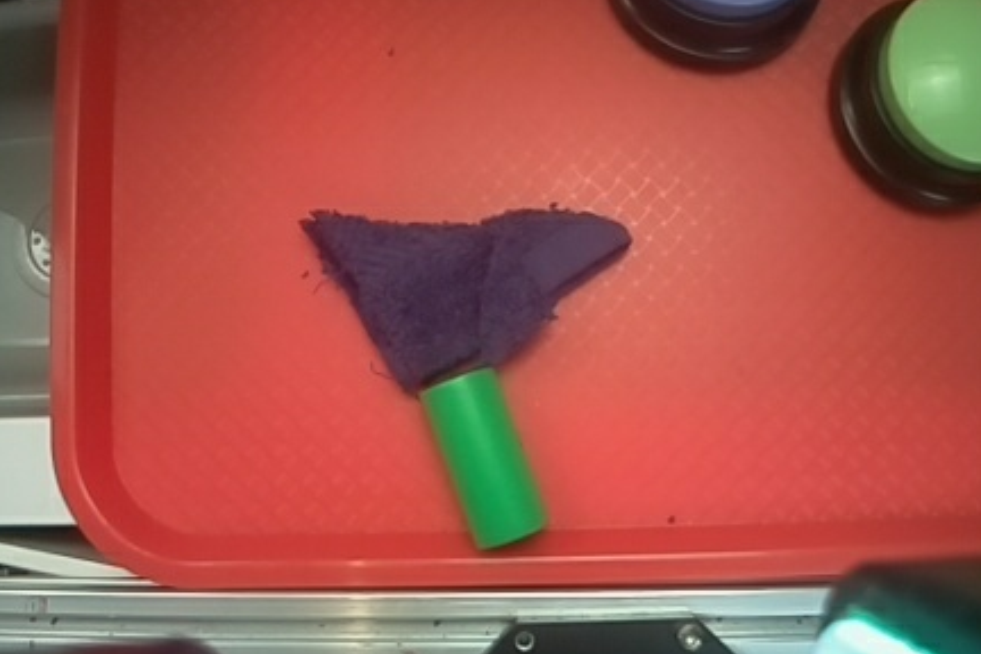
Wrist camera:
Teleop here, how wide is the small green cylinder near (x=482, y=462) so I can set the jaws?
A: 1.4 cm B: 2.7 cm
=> B
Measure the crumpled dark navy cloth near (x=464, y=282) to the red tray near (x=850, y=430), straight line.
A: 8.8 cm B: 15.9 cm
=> B
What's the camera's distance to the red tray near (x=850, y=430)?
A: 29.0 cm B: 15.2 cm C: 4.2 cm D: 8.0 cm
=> A
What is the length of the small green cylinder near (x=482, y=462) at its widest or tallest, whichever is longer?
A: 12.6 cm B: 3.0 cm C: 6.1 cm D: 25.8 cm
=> C
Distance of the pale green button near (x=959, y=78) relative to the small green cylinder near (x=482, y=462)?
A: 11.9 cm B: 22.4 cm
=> B
